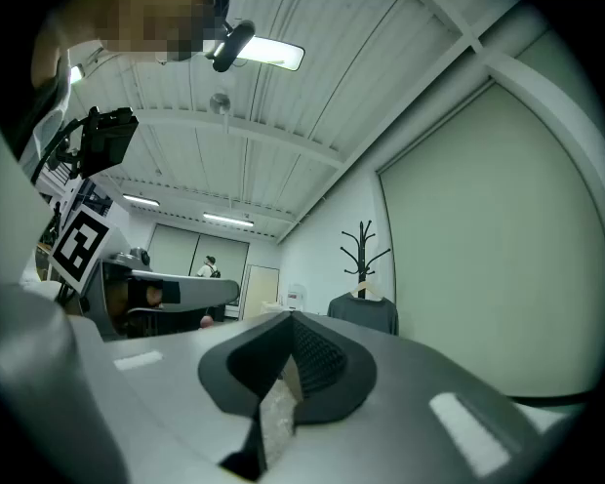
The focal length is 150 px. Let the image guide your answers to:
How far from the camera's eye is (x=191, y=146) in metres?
1.698

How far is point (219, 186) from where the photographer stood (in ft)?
8.773

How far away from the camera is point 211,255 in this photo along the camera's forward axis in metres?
4.645

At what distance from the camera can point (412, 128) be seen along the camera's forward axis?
1005 mm

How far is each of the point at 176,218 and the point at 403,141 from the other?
6354mm

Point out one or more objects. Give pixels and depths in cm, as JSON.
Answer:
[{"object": "rack", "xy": [363, 250], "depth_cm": 109.1}]

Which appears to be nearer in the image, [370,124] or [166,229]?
[370,124]

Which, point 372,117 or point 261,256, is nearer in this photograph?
point 372,117

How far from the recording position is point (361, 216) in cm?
158.8

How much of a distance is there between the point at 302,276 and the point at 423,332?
2.293 metres

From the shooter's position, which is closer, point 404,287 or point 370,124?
point 404,287

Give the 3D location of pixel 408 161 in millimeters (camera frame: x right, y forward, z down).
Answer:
(1099, 1223, -827)

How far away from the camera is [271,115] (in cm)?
134.4

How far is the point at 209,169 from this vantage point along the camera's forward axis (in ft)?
7.214

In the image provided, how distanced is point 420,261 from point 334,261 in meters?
1.097

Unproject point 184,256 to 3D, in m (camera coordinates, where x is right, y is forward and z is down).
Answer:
(-4.068, 4.267, 0.504)

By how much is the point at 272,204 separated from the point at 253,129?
1907 mm

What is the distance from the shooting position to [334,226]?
84.16 inches
